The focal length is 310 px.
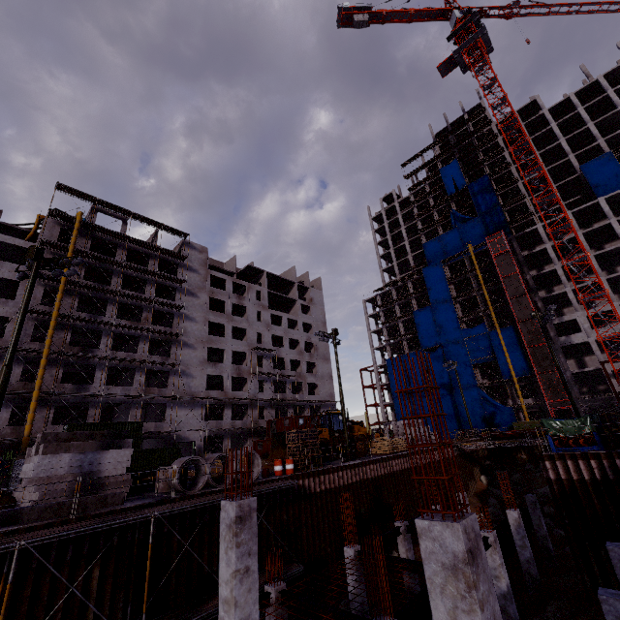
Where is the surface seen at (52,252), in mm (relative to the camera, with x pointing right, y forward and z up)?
(-29065, 35031, 6514)

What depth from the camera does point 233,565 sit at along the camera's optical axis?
654 cm

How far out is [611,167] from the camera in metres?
48.6

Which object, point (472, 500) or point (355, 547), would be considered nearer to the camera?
point (355, 547)

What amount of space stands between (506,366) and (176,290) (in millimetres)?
51852

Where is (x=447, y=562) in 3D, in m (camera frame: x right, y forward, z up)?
(1.71, 3.86, -3.14)

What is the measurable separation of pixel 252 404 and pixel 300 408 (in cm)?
1175

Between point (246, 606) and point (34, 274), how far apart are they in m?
15.7

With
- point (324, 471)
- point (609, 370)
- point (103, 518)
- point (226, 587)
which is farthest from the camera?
point (609, 370)

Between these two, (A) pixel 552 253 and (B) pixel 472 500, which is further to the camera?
(A) pixel 552 253

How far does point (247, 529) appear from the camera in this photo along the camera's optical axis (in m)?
6.97

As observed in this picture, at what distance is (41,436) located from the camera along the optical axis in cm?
1477

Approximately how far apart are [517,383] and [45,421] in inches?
2425

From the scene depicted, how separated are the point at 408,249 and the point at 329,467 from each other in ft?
199

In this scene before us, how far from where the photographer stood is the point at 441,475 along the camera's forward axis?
32.9 m

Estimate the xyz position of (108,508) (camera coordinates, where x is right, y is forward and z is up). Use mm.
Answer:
(-8744, 13484, -8617)

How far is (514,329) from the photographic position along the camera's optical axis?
49500 mm

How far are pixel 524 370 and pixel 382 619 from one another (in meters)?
48.9

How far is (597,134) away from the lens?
52.3 metres

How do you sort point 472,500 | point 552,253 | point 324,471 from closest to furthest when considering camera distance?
point 324,471
point 472,500
point 552,253

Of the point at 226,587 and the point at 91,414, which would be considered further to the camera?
the point at 91,414

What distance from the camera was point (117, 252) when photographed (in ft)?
132

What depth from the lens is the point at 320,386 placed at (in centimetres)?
5909
